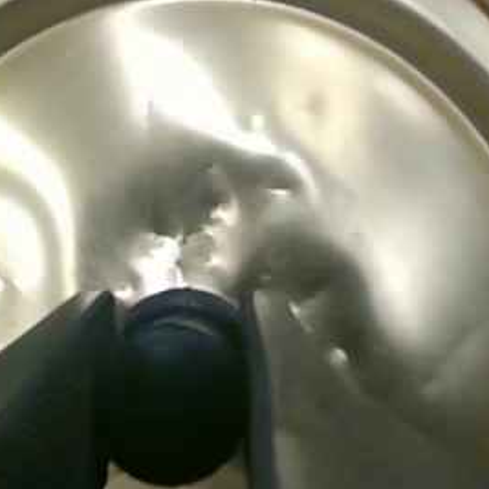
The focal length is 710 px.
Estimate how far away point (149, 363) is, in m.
0.11
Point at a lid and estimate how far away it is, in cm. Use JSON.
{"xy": [154, 88], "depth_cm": 14.3}
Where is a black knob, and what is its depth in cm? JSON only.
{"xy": [174, 396], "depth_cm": 11.3}
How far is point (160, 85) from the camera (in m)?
0.14
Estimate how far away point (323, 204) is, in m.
0.14
